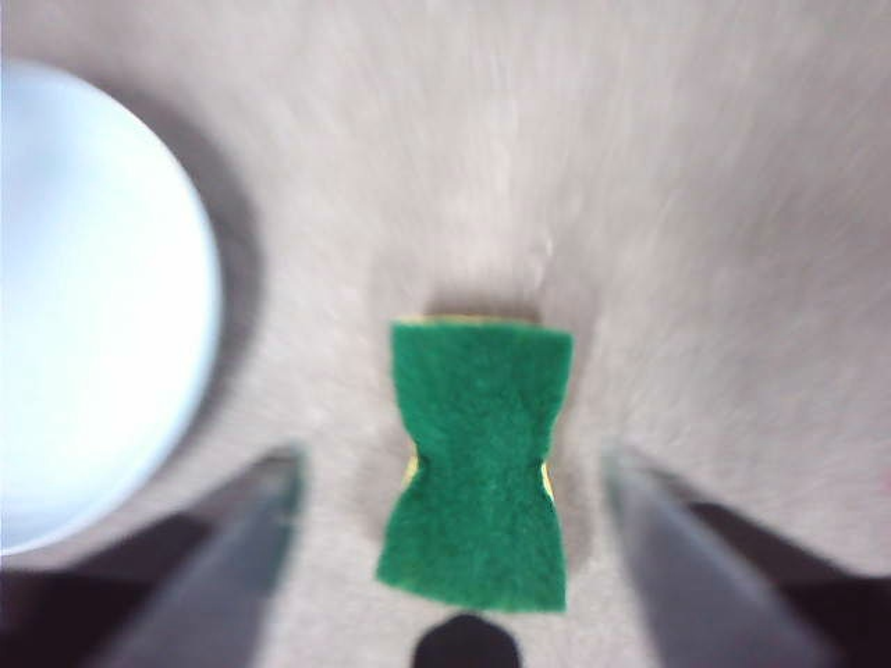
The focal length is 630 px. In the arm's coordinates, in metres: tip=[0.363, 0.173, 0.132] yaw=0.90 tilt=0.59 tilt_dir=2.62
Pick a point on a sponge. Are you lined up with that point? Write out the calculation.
Sponge: at (481, 461)
Going straight down, the gripper lands at: (478, 458)
Gap right in the image ≈ 0.001 m
Gap up in the image ≈ -0.001 m
Image right, in the arm's axes = (cos(yaw), sin(yaw)) = (cos(0.90), sin(0.90)) = (0.622, 0.783)
Image up, in the arm's axes = (-sin(yaw), cos(yaw)) = (-0.783, 0.622)
Move = gap right × image right + gap up × image up = 0.001 × (0.622, 0.783) + (-0.001) × (-0.783, 0.622) = (0.001, 0.000) m
Goal = tip + move = (0.363, 0.173) + (0.001, 0.000) = (0.364, 0.173) m
Length of the move = √(0.001² + 0.000²) = 0.001 m
Lined up (within 0.02 m)? 0.001 < 0.02, so yes
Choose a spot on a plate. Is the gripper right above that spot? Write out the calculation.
Plate: at (84, 308)
Going straight down, the gripper lands at: (478, 458)
Gap right in the image ≈ -0.172 m
Gap up in the image ≈ 0.063 m
Image right, in the arm's axes = (cos(yaw), sin(yaw)) = (cos(0.90), sin(0.90)) = (0.622, 0.783)
Image up, in the arm's axes = (-sin(yaw), cos(yaw)) = (-0.783, 0.622)
Move = gap right × image right + gap up × image up = -0.172 × (0.622, 0.783) + 0.063 × (-0.783, 0.622) = (-0.156, -0.095) m
Goal = tip + move = (0.363, 0.173) + (-0.156, -0.095) = (0.207, 0.078) m
Length of the move = √((-0.156)² + (-0.095)²) = 0.183 m
Lined up (within 0.02 m)? 0.183 ≥ 0.02, so no
